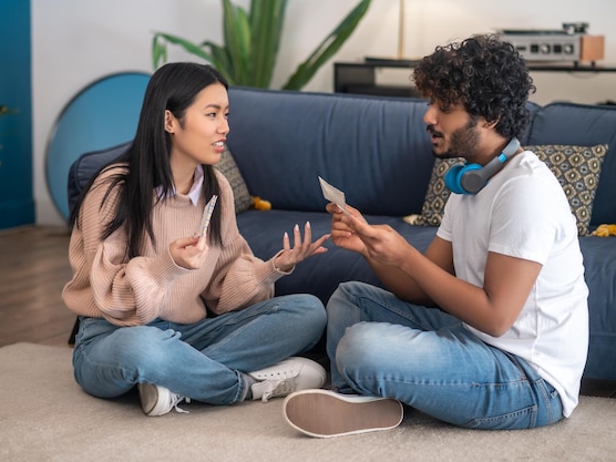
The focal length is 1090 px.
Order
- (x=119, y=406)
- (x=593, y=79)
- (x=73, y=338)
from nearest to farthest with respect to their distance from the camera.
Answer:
(x=119, y=406), (x=73, y=338), (x=593, y=79)

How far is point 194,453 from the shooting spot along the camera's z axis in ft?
7.51

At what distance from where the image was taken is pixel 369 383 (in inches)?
92.4

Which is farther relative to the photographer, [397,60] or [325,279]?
[397,60]

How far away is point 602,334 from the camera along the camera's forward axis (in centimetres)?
275

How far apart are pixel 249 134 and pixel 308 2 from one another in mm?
1558

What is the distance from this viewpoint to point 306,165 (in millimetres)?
3713

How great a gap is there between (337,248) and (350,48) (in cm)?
220

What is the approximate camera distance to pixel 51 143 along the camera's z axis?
5536mm

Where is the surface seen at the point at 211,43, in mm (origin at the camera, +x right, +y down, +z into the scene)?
(-441, -852, 4946)

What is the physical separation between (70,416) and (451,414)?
2.92 ft

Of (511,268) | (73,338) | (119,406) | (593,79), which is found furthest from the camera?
(593,79)

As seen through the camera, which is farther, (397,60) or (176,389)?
(397,60)

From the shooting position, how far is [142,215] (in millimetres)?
2614

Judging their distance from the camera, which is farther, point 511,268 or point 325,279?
point 325,279

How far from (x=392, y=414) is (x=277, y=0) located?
287 centimetres

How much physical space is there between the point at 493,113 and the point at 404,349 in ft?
1.76

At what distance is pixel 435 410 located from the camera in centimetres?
237

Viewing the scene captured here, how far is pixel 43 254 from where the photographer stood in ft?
16.1

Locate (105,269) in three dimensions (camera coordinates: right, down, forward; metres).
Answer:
(-0.47, 0.09, 2.54)

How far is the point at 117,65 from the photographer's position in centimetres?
554

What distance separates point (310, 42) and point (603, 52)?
1.40m

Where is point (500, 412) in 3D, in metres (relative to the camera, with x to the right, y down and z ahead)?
(0.42, 0.40, 2.38)
